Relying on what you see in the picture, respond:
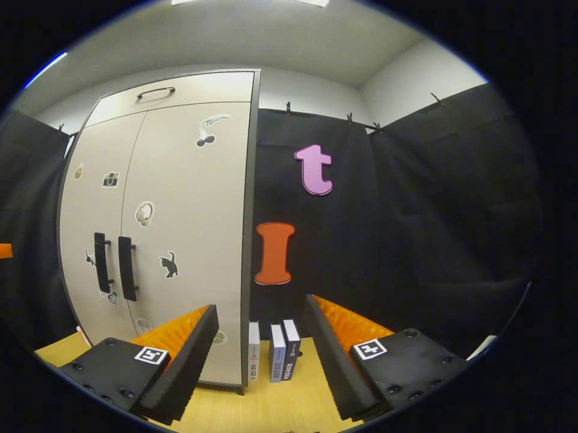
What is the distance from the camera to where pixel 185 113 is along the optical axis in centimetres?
31.8

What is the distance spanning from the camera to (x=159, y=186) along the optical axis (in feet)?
0.964

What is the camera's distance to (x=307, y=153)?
865mm

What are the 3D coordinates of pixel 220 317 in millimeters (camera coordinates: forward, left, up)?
(303, 122, -221)

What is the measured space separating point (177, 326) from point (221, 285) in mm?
235

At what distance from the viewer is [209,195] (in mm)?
316

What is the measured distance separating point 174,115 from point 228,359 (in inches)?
24.90

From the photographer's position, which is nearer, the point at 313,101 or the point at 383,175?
the point at 383,175

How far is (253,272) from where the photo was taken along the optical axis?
28.29 inches

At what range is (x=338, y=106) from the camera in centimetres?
145.5

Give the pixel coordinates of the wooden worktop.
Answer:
(267, 409)

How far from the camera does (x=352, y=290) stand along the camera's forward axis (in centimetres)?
82.7

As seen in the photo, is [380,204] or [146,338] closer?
[146,338]

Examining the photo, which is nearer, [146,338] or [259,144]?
[146,338]

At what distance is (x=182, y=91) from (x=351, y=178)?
80.3cm

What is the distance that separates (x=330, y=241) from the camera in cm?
82.8

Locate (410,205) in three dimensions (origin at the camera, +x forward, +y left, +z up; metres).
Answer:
(0.769, -0.573, 0.061)

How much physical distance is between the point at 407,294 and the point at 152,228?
0.990m
